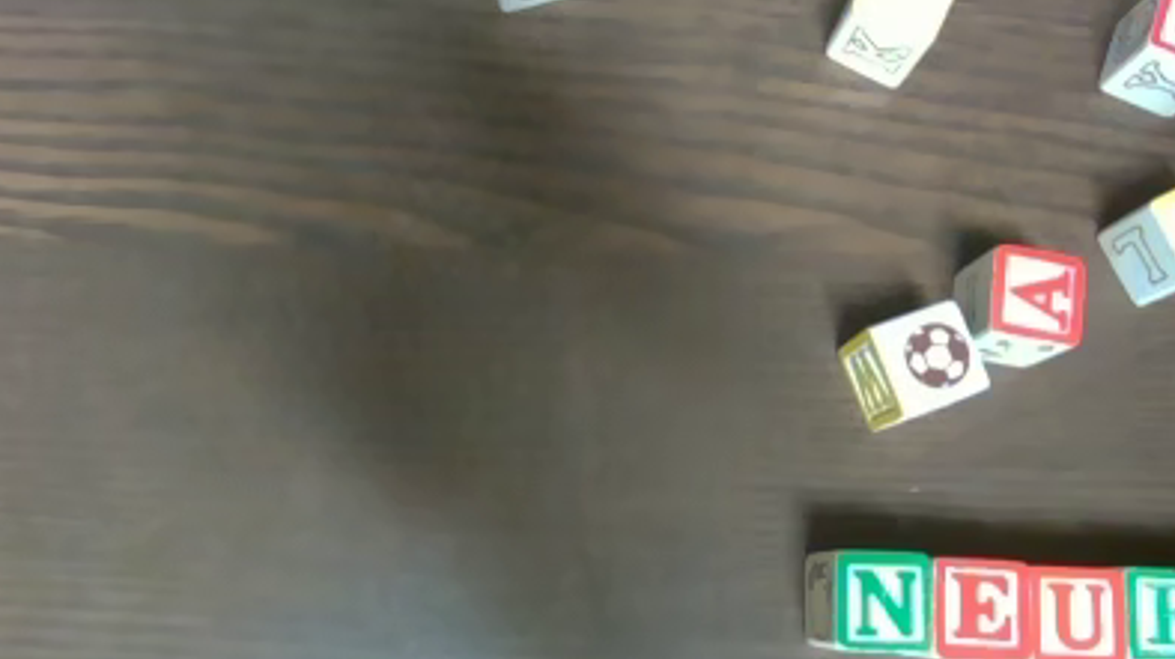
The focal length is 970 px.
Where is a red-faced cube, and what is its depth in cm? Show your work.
Location: (1024, 284)
Endpoints: (1019, 246), (1019, 365)
Apparent size = 365 - 246 = 119 px
True size ≈ 3.8 cm
Distance from the camera = focal length × true size / apparent size = 970 × 3.8 / 119 = 31.0 cm
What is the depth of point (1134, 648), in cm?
28.8
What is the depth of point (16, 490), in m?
0.302
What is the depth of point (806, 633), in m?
0.310
